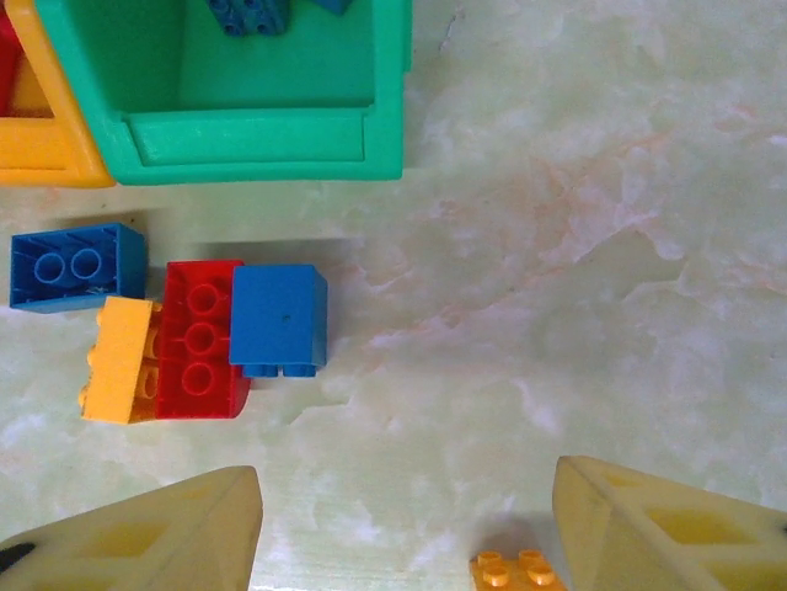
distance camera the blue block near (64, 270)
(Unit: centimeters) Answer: Around 20.0cm.
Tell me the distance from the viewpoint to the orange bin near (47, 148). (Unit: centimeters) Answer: Around 19.0cm.
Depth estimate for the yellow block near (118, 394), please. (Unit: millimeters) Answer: Around 181mm.
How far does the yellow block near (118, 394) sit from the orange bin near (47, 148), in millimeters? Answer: Around 103mm.
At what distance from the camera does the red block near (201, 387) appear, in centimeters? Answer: Around 19.1cm.
